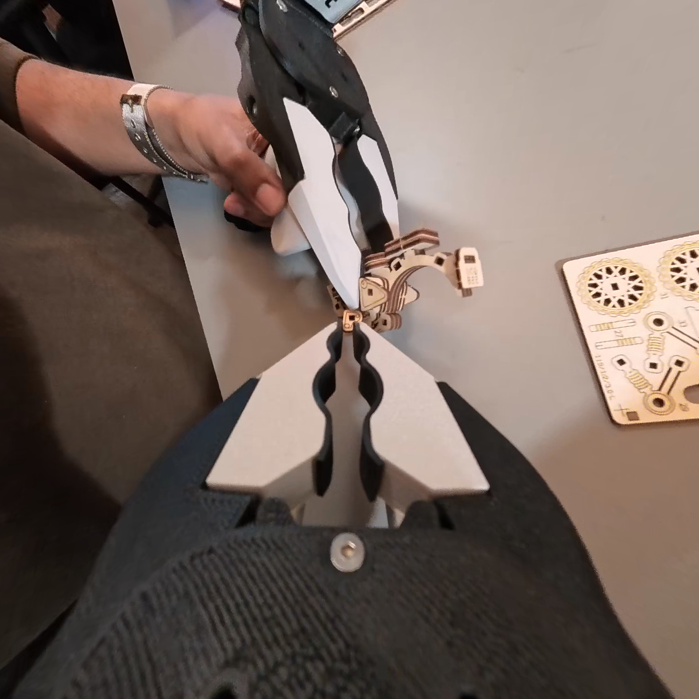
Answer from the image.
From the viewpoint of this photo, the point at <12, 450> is 0.158 metres away.
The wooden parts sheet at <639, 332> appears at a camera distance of 0.149 metres.
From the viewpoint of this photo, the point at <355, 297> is 0.152 metres away.
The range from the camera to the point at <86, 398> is 0.195 metres.
